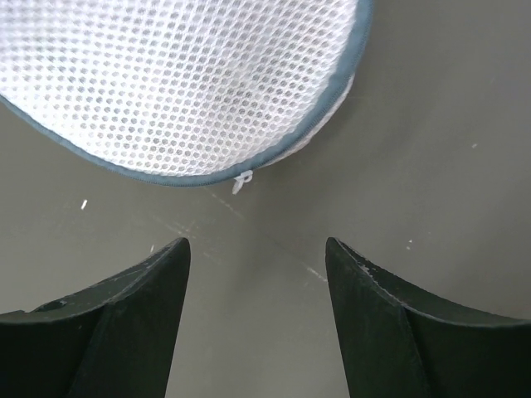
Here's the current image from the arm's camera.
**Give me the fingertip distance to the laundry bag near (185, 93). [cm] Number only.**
7.6

